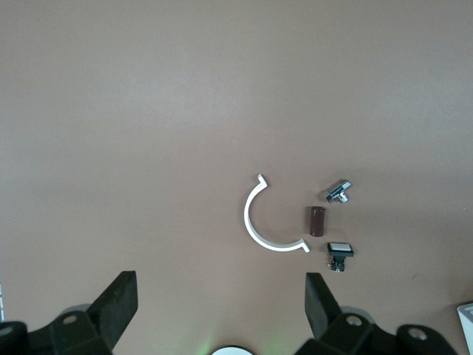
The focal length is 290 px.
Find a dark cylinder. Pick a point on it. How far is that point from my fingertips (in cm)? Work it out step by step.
Where the fingertips would meet: pixel (220, 289), depth ≈ 16.4 cm
Dark cylinder: pixel (318, 212), depth ≈ 60.6 cm
Ahead = object depth - fingertip depth = 60.6 - 16.4 = 44.2 cm
Right of the fingertips ≈ 17.8 cm
Down from the fingertips ≈ 0.5 cm
Distance = sqrt(ahead^2 + right^2 + down^2) = sqrt(44.2^2 + 17.8^2 + 0.5^2) = 47.7 cm
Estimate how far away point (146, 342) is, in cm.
74.0
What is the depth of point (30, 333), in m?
0.106
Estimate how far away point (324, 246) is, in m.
0.641
